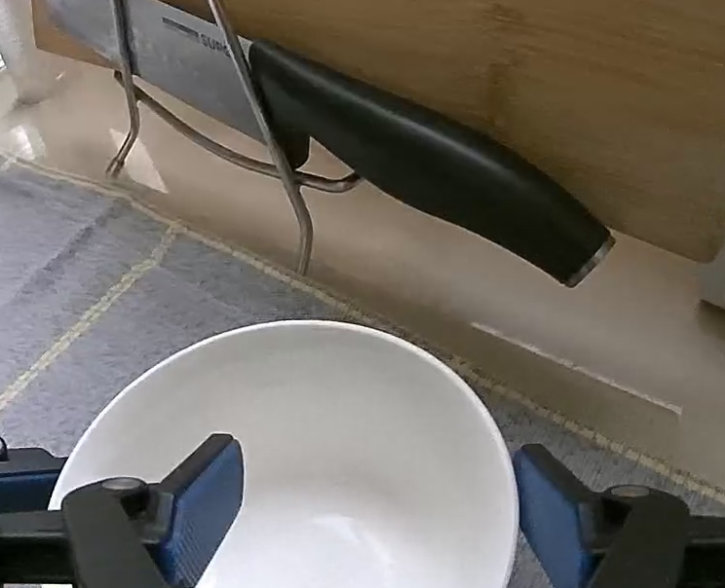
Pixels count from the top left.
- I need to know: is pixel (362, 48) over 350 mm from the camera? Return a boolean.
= false
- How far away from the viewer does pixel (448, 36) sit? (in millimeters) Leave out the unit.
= 204
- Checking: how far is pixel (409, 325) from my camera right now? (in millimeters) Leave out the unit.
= 254
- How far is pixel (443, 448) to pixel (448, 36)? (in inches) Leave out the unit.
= 4.7
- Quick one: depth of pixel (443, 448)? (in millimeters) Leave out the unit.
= 156
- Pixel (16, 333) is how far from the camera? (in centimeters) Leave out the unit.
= 29.2
